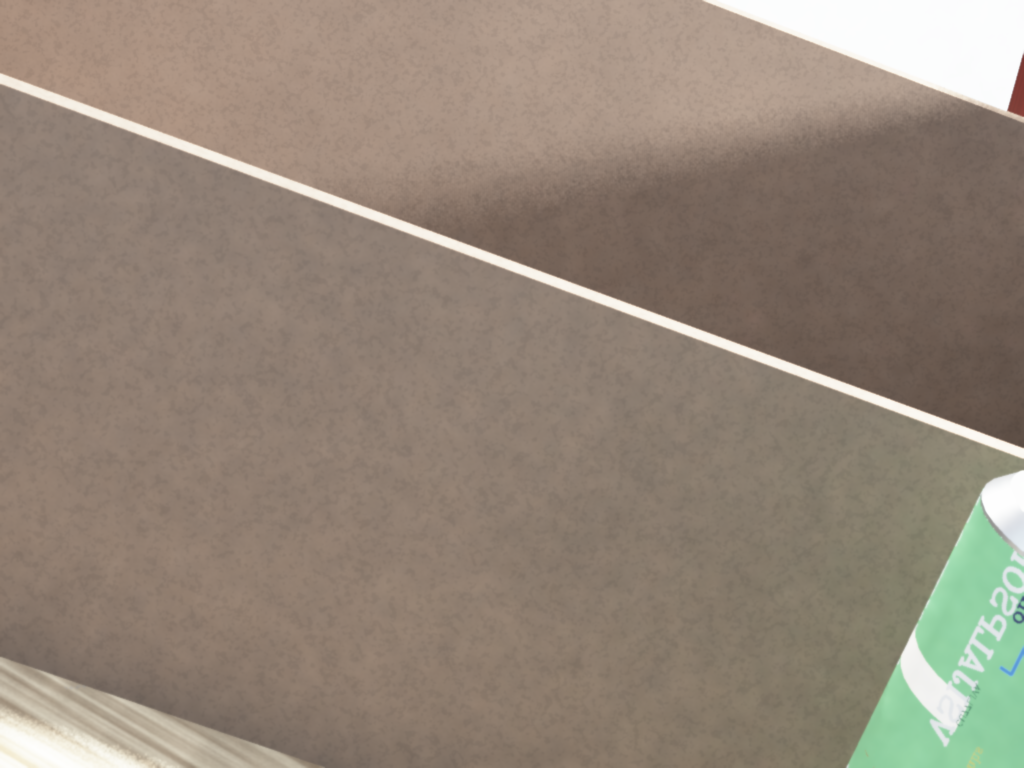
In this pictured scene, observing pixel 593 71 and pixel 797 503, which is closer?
pixel 797 503

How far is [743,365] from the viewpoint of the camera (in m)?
0.716

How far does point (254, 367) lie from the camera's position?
2.348 feet

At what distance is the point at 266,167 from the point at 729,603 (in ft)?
0.912

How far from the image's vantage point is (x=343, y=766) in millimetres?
752

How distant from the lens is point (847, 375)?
99.3cm

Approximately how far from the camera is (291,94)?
0.960 metres

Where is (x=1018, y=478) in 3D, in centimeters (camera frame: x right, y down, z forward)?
(9.6, 1.8, 67.0)

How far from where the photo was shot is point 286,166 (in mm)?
968

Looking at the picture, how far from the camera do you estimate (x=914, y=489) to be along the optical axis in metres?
0.727

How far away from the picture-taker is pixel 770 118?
37.93 inches

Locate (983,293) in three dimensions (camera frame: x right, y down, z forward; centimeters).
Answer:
(13.1, -2.5, 98.4)

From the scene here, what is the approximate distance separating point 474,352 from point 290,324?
0.038m

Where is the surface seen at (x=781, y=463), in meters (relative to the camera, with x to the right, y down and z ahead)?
(0.055, 0.016, 0.724)

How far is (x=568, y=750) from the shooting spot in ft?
2.462

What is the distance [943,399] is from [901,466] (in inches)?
10.82

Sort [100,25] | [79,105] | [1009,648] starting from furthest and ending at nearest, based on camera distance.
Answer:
[100,25] > [79,105] > [1009,648]

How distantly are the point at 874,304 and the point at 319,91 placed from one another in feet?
0.544

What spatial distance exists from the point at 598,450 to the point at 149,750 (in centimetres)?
11.2

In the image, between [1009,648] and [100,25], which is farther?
[100,25]

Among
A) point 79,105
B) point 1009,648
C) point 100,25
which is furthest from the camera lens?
point 100,25

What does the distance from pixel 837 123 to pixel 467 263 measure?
279 mm
